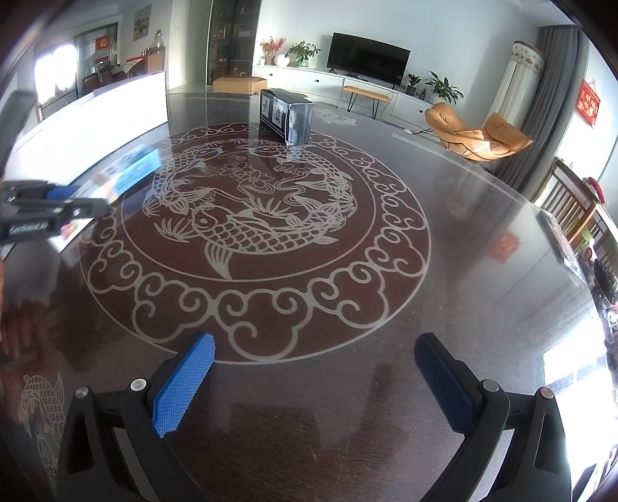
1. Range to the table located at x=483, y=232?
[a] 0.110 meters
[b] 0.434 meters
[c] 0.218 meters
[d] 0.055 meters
[c] 0.218 meters
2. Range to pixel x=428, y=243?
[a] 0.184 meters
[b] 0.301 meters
[a] 0.184 meters
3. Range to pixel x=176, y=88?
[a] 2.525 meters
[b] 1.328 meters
[a] 2.525 meters
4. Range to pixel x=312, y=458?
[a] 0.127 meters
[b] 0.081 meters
[b] 0.081 meters
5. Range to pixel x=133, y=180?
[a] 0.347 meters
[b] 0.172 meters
[b] 0.172 meters
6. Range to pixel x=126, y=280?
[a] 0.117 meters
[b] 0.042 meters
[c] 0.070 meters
[a] 0.117 meters
